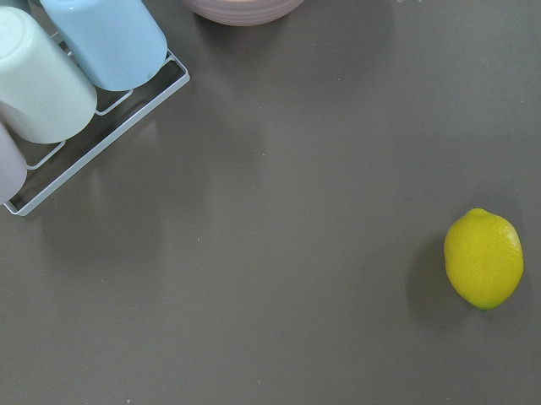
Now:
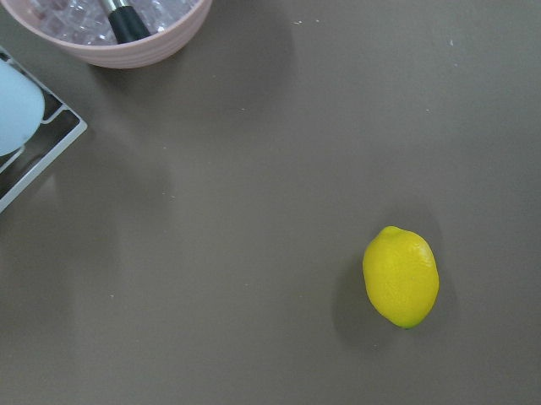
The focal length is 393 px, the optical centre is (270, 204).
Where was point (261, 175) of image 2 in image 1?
[351, 144]
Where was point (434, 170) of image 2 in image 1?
[524, 160]
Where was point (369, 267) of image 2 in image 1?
[454, 244]
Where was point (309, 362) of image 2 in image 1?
[379, 330]
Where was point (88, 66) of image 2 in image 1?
[196, 19]
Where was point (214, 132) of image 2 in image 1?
[309, 98]
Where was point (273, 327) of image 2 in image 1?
[347, 292]
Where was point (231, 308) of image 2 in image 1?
[308, 267]
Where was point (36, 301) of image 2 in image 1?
[128, 236]
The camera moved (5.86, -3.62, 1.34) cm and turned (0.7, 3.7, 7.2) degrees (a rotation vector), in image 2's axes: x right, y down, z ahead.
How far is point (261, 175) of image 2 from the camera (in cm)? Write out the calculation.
In image 1: (351, 144)
Lens distortion: small
Corrected for the turn = (351, 144) rotated by (-0.7, -3.7, -7.2) degrees = (317, 142)
Shift in x = 317 − 261 = 56 px
Pixels from centre = 317 − 270 = 47 px
Depth = (focal length × move right − pixels from centre × move ahead) / shift = (393 × 5.86 − 47 × 1.34) / 56 = (2302.98 − 62.98) / 56 = 2240 / 56 = 40.0 cm
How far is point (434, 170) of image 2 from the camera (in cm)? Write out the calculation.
In image 1: (524, 160)
Lens distortion: small
Corrected for the turn = (524, 160) rotated by (-0.7, -3.7, -7.2) degrees = (482, 138)
Shift in x = 482 − 434 = 48 px
Pixels from centre = 482 − 270 = 212 px
Depth = (focal length × move right − pixels from centre × move ahead) / shift = (393 × 5.86 − 212 × 1.34) / 48 = (2302.98 − 284.08) / 48 = 2018.9 / 48 = 42.1 cm
